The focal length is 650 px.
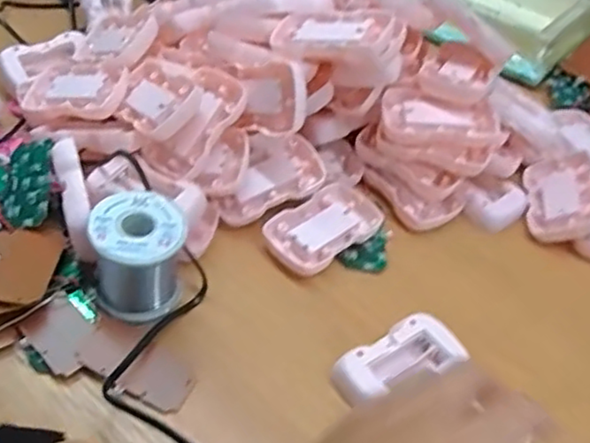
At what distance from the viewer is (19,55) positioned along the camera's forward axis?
56.4 centimetres

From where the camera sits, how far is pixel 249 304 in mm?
459

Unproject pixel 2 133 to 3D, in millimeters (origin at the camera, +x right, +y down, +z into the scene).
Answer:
(-242, -73, 517)

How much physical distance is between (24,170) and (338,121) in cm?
25.5

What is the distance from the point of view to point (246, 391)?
0.411 m

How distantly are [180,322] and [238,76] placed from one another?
0.647 feet

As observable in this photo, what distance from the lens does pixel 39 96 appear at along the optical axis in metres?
0.518

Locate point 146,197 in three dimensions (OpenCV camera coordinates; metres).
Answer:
(-0.098, -0.016, 0.424)

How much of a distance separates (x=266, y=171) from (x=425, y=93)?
0.485 ft

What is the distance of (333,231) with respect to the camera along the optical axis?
1.631ft

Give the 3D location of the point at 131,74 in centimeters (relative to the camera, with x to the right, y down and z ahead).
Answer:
(-13.5, -12.1, 52.6)

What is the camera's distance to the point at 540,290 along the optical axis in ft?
1.716

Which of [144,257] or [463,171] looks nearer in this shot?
[144,257]

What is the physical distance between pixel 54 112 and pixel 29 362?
0.696 feet

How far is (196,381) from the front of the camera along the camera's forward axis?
16.10 inches

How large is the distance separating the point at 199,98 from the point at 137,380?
0.679ft

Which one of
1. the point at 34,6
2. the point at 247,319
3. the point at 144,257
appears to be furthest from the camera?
the point at 34,6

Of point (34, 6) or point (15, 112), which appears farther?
point (34, 6)

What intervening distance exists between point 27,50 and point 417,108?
1.135 ft

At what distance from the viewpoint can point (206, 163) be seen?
497mm

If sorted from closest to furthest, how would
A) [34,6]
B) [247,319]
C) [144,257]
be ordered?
[144,257], [247,319], [34,6]

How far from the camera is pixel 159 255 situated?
400 millimetres
